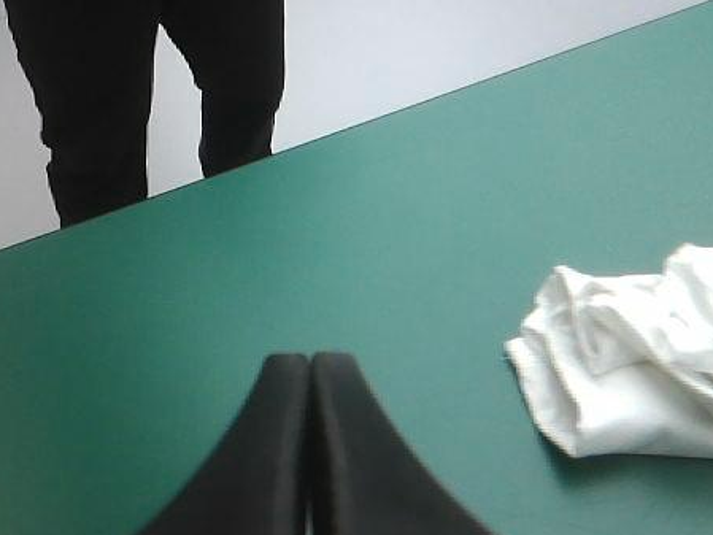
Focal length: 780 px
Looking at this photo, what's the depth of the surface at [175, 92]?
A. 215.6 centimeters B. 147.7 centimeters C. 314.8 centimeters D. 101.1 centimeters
A. 215.6 centimeters
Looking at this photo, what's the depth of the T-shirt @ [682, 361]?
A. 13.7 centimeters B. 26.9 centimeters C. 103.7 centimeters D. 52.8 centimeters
D. 52.8 centimeters
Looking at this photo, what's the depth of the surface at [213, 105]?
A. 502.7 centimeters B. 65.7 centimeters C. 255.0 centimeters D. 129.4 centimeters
D. 129.4 centimeters
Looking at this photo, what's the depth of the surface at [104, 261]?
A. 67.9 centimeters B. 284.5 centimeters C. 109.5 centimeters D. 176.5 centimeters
A. 67.9 centimeters
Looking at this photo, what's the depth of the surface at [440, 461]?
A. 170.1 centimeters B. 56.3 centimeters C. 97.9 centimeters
B. 56.3 centimeters
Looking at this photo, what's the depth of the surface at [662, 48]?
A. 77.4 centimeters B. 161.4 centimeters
A. 77.4 centimeters
